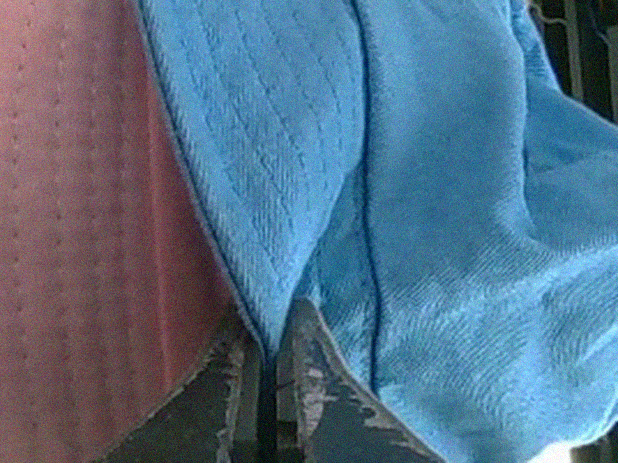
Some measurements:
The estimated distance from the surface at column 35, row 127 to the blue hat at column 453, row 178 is 8cm.
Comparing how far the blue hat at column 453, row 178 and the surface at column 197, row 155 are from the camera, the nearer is the surface at column 197, row 155.
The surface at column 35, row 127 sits 15cm from the camera.
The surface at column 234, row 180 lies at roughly 14cm from the camera.
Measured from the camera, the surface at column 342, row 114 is 16cm away.
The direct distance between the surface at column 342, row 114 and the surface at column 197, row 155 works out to 4cm.
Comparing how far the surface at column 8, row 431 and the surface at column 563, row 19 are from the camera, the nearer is the surface at column 8, row 431.
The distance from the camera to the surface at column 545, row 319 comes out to 18cm.
